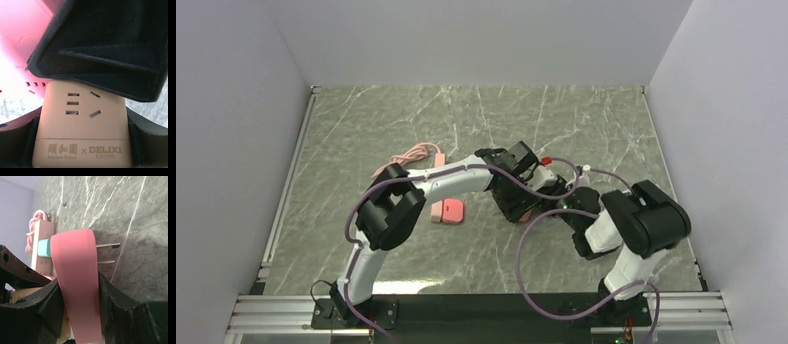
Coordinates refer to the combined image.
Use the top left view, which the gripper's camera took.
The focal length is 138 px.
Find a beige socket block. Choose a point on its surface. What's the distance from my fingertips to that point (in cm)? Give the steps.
Where the fingertips would meet: pixel (86, 101), depth ~ 14.9 cm
Beige socket block: pixel (81, 122), depth ~ 8.2 cm
Forward = object depth - fingertip depth = 8.2 - 14.9 = -6.7 cm
Right of the fingertips ~ 0.0 cm
Down from the fingertips ~ 0.5 cm
Straight-line distance = sqrt(forward**2 + right**2 + down**2) = sqrt((-6.7)**2 + 0.0**2 + 0.5**2) = 6.7 cm
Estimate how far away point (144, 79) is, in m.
0.07
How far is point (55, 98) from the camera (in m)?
0.09
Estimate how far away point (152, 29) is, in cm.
5.1
